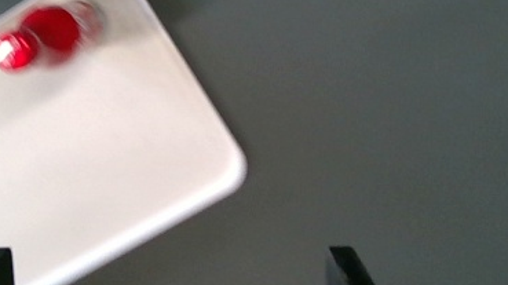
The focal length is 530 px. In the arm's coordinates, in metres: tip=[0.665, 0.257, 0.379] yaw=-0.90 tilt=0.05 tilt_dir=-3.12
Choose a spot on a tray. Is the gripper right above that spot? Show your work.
Tray: at (69, 172)
Going straight down, the gripper lands at: (199, 67)
Error right in the picture ≈ -0.136 m
Error up in the picture ≈ -0.107 m
Picture right, in the arm's axes = (cos(yaw), sin(yaw)) = (cos(-0.90), sin(-0.90)) = (0.622, -0.783)
Picture up, in the arm's axes = (-sin(yaw), cos(yaw)) = (0.783, 0.622)
Move = error right × picture right + error up × picture up = -0.136 × (0.622, -0.783) + (-0.107) × (0.783, 0.622) = (-0.168, 0.040) m
Target = tip + move = (0.665, 0.257) + (-0.168, 0.040) = (0.497, 0.297) m
Length of the move = √((-0.168)² + 0.040²) = 0.173 m
Lined up (within 0.02 m)? 0.173 ≥ 0.02, so no
